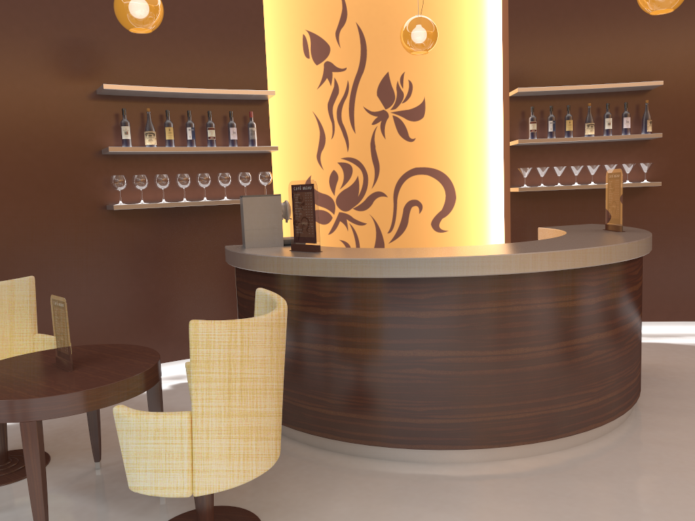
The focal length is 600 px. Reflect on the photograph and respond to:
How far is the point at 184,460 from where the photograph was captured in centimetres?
217

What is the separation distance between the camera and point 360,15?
5.95 metres

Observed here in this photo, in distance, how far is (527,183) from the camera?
5603 mm

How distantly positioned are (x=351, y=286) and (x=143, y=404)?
6.71ft

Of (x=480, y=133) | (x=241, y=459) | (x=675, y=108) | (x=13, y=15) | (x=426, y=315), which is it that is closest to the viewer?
(x=241, y=459)

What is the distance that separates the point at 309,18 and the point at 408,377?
4.11 meters

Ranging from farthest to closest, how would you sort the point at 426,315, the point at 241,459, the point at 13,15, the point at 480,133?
the point at 480,133
the point at 13,15
the point at 426,315
the point at 241,459

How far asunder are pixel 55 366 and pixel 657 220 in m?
5.12

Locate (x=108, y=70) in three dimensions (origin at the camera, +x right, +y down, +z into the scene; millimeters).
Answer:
(-1812, -1442, 4559)

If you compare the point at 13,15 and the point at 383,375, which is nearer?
the point at 383,375

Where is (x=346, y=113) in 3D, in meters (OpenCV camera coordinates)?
(-0.01, -1.47, 6.03)

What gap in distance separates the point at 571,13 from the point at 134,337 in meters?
4.73

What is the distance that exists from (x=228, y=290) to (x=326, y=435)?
7.05ft

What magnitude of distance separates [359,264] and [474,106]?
3795 mm

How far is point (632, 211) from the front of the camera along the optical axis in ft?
18.3

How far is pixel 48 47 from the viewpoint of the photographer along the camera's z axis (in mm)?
4318

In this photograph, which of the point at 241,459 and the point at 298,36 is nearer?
the point at 241,459

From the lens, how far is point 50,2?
4306 millimetres

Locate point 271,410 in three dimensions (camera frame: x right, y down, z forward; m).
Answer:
(-0.30, 0.59, 2.36)

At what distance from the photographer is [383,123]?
610cm

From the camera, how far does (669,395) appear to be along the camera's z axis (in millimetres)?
4007

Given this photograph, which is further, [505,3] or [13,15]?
[505,3]

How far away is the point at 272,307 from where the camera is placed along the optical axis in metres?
2.60
